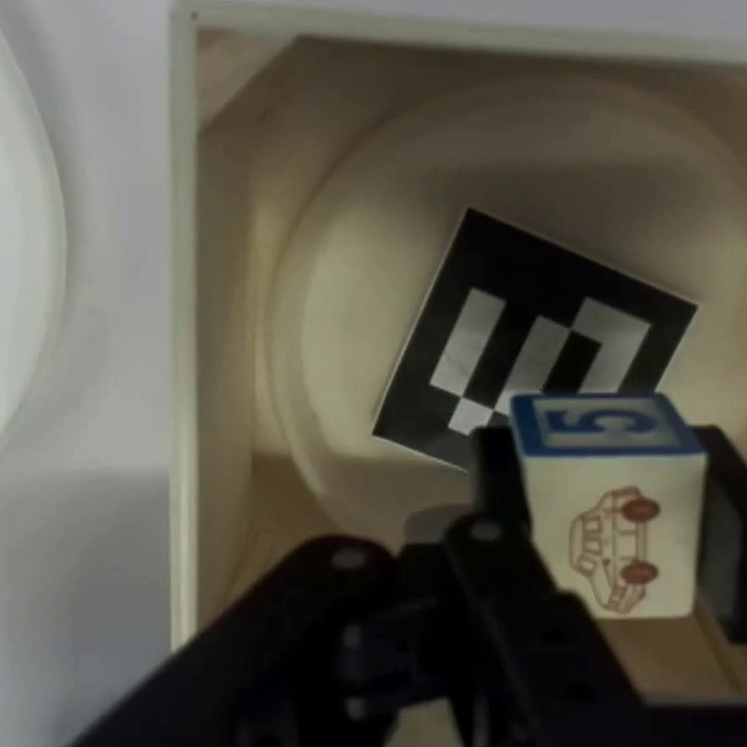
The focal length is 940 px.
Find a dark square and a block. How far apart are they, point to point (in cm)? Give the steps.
Dark square: at (543, 298), depth ≈ 20.6 cm
Block: at (611, 455), depth ≈ 14.9 cm
Offset across the image ≈ 2.9 cm
Depth offset = 20.6 - 14.9 = 5.7 cm
Total distance = √(offset across the image² + depth offset²) = √(2.9² + 5.7²) = 6.4 cm
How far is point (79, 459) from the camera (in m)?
0.22
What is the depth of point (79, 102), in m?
0.20
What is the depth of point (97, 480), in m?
0.22
